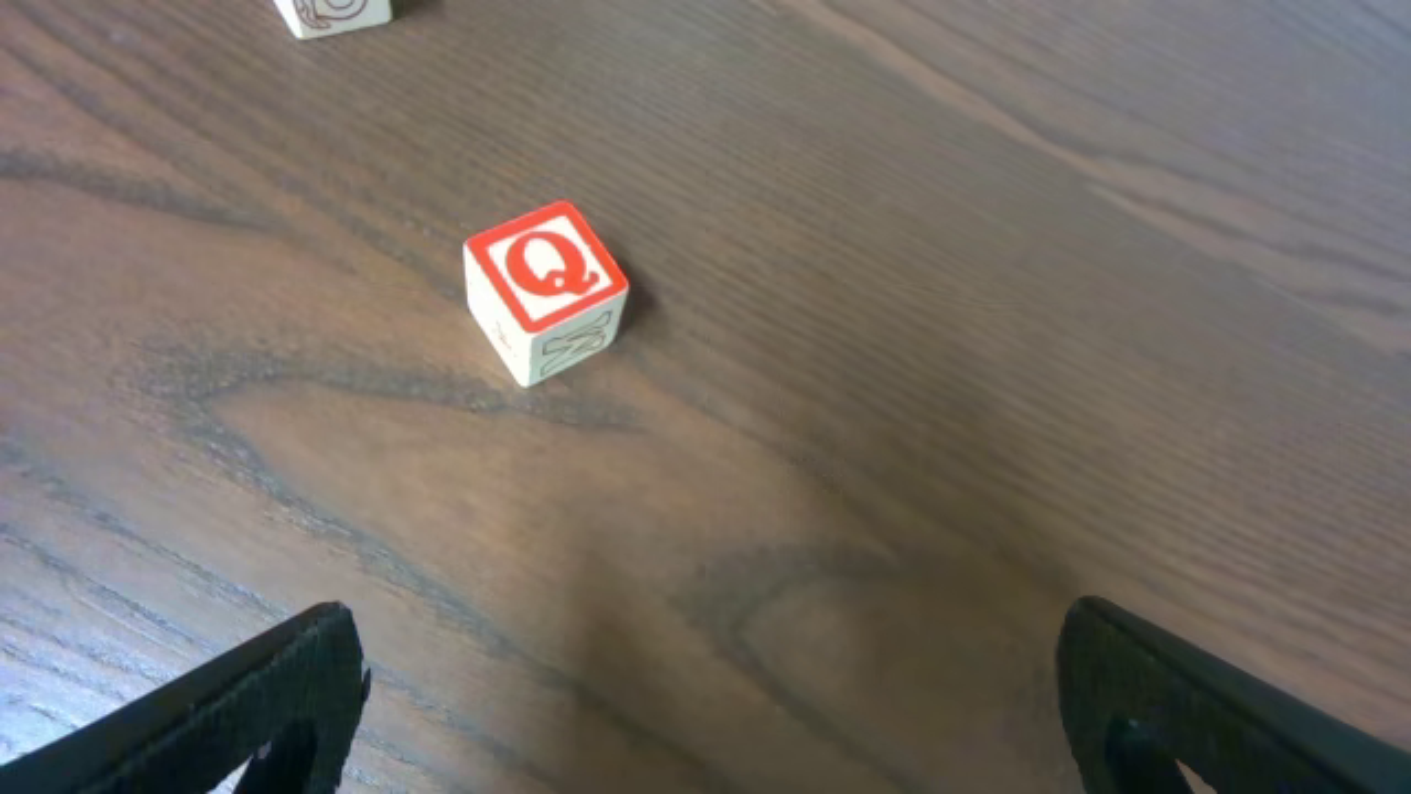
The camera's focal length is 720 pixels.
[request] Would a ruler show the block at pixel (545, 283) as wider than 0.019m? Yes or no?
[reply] yes
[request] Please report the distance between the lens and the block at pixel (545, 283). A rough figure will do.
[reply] The block at pixel (545, 283) sits about 0.17m away.
